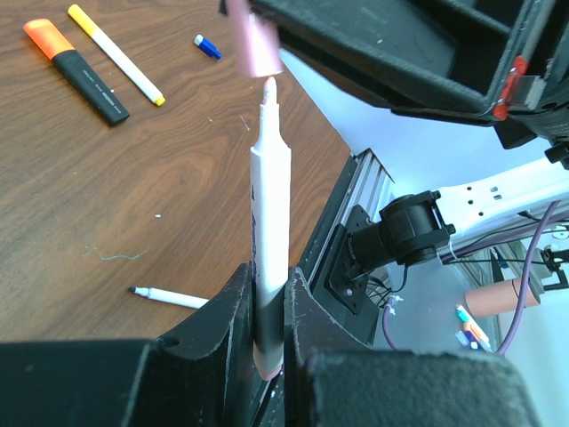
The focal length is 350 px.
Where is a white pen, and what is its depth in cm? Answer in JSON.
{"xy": [269, 153], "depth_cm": 9.9}
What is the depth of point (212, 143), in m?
0.42
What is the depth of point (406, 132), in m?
0.71
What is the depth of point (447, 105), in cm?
10.8
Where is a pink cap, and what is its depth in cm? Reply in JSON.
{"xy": [255, 35], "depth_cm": 8.7}
